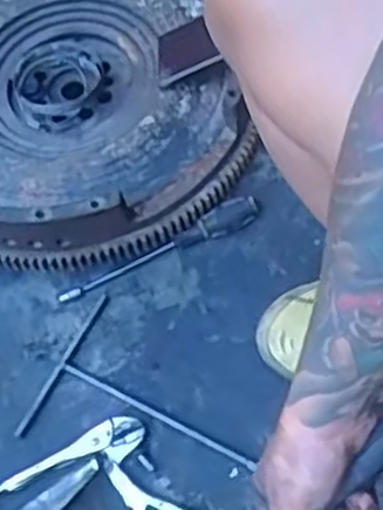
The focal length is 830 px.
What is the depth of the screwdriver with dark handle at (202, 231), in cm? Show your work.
Opposite edges: (58, 302), (258, 203)
Actual span ≈ 26.1 cm
Span in the image = sqrt((258 - 58)^2 + (302 - 203)^2) = 223 px
Distance from the camera = focal length * actual span / span in the image = 830 * 26.1 / 223 = 97.1 cm
